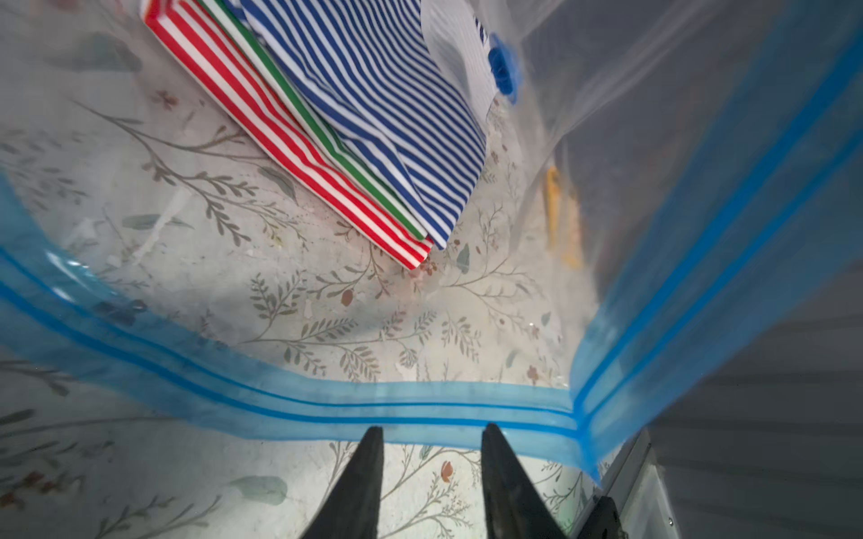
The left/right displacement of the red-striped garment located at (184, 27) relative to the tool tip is 4.5 inches to the left.
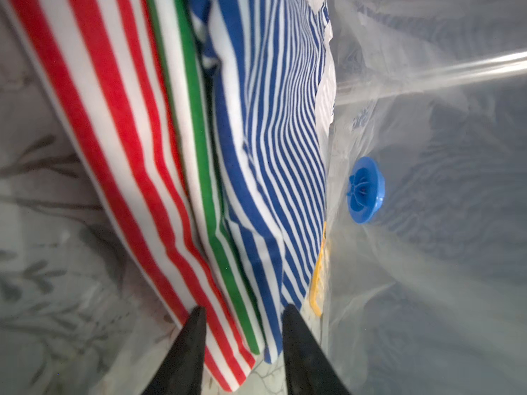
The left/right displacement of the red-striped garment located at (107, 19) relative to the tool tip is 1.1 inches to the left.
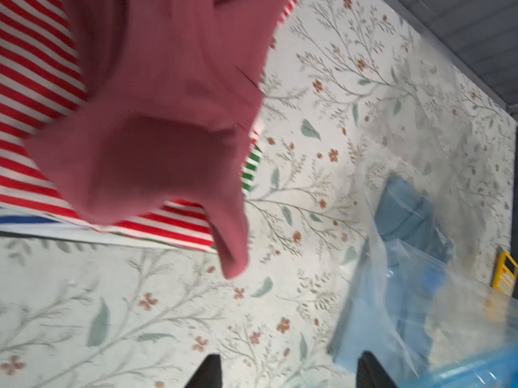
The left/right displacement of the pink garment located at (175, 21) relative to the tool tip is 3.1 inches to the left.
